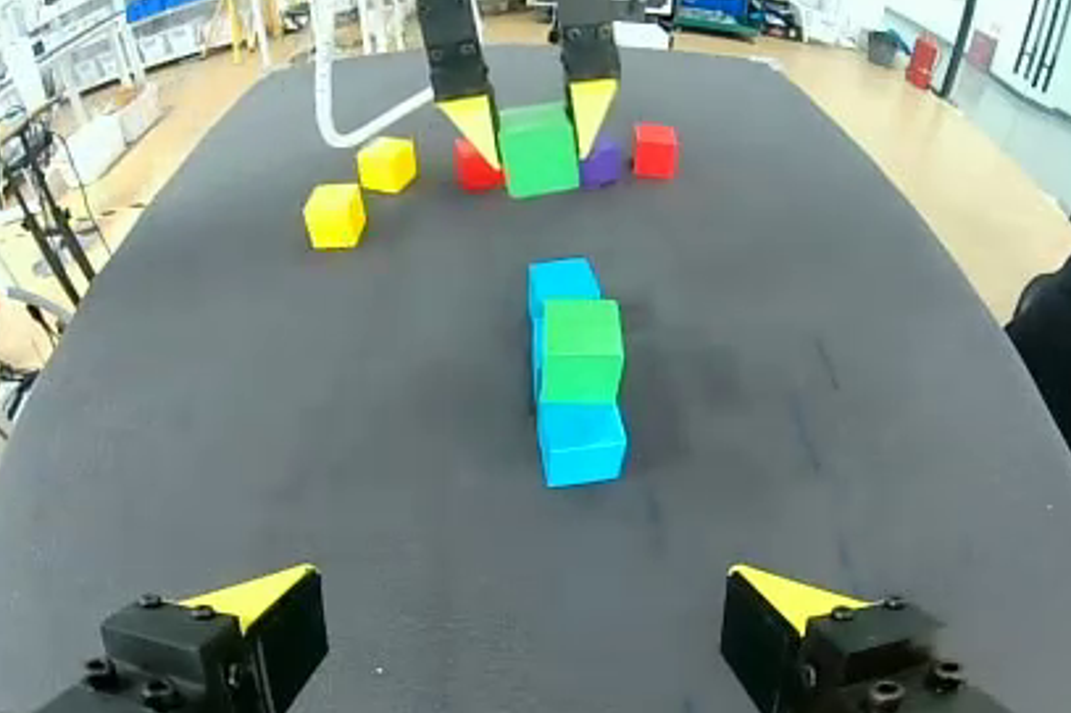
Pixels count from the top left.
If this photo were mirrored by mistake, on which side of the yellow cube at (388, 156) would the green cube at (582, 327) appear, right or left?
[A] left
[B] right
[A] left
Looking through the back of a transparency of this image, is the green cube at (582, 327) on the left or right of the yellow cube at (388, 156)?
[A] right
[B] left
[B] left
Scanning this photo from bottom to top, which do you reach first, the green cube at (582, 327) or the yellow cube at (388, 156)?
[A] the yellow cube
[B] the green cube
[B] the green cube
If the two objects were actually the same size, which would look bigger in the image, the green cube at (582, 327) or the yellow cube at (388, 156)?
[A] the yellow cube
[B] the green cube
[B] the green cube
